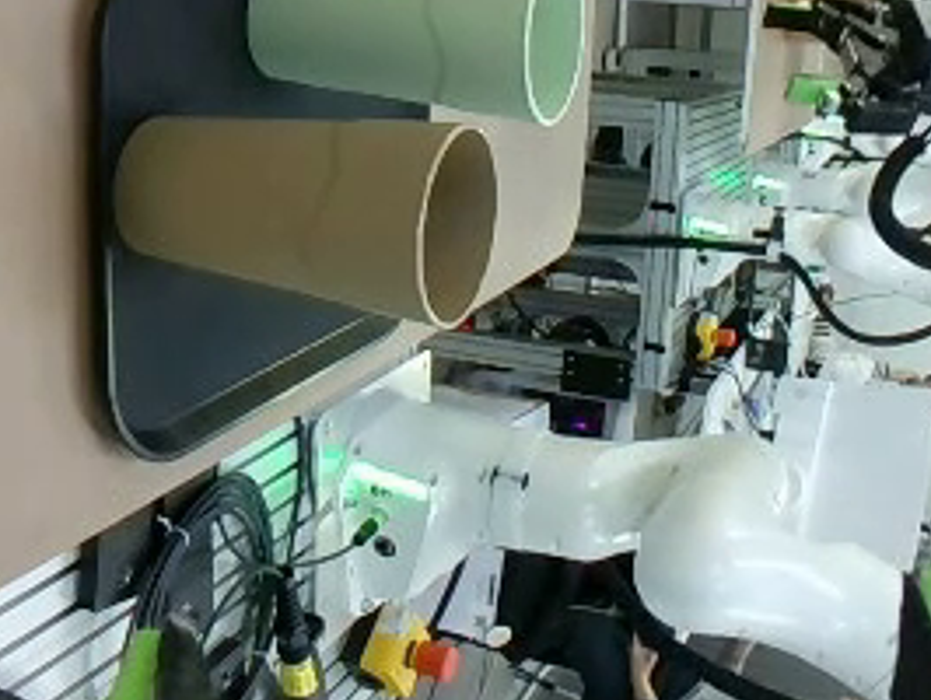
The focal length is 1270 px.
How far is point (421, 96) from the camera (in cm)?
62.6
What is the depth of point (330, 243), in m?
0.51
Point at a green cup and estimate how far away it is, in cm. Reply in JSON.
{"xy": [477, 33], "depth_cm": 58.1}
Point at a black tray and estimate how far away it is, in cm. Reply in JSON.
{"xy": [197, 348], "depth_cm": 64.0}
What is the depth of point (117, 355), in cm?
56.2
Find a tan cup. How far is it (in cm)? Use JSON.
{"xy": [351, 215], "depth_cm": 50.1}
